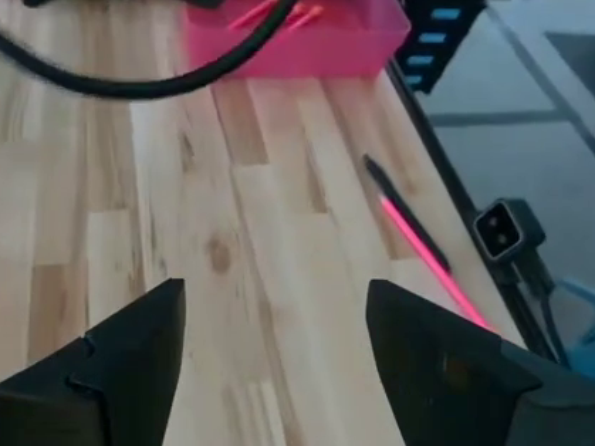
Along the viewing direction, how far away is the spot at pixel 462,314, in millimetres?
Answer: 427 mm.
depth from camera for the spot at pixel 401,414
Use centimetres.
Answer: 9.4 cm.
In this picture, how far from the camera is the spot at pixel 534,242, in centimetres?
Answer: 42.4 cm.
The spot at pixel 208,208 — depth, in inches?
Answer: 16.6 in.
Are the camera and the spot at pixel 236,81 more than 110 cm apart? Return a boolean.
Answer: False
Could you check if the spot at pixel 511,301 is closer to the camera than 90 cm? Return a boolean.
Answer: True
